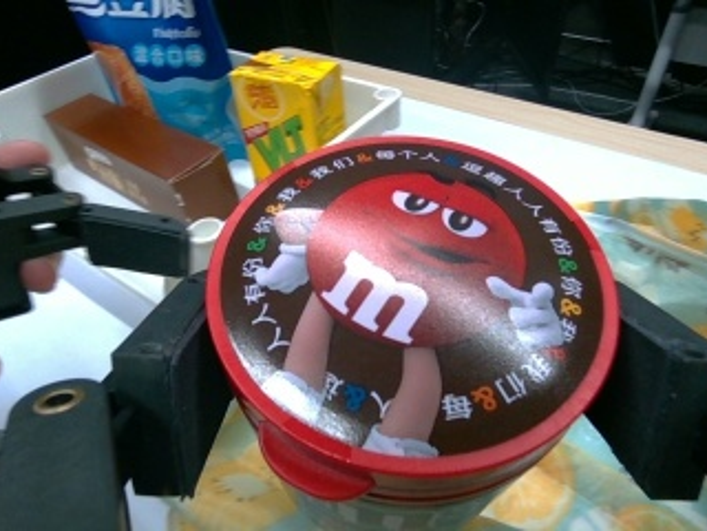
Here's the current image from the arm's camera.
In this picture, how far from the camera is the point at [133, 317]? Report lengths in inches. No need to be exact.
12 in.
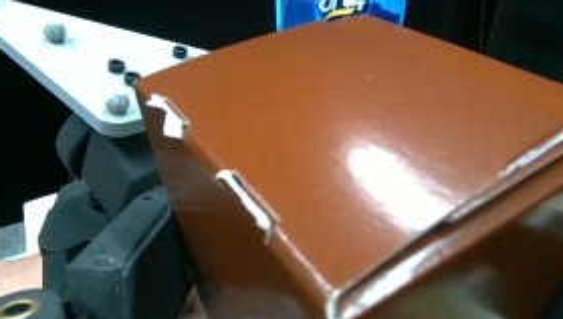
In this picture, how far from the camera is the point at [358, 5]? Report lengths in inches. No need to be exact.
15 in.
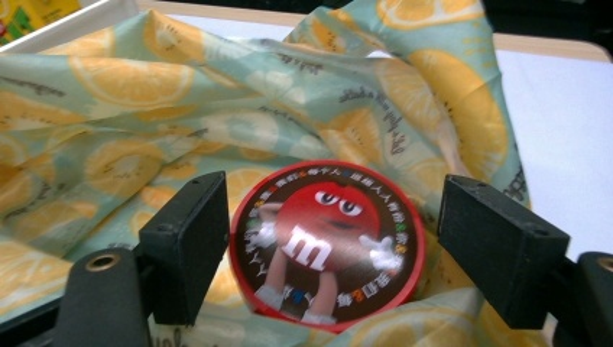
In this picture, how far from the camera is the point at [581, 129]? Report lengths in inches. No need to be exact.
10 in.
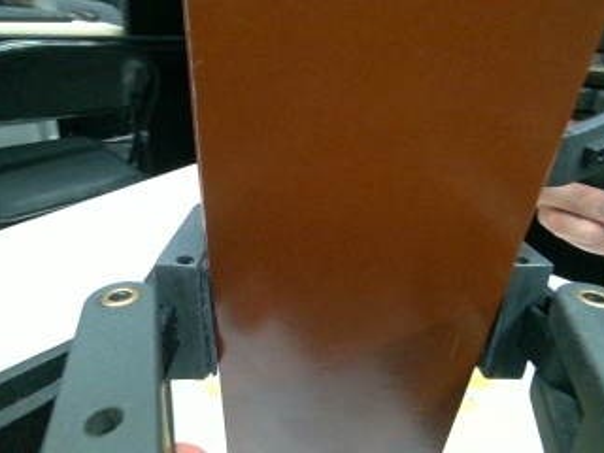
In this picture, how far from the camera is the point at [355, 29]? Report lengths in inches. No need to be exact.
2 in.
